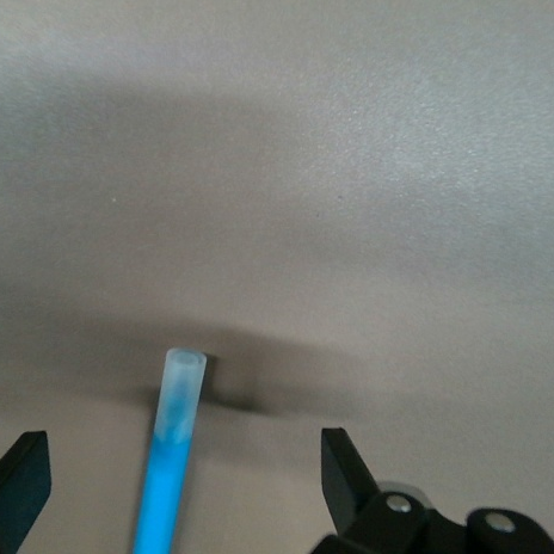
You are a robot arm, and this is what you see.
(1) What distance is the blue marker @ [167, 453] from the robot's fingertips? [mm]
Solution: 23 millimetres.
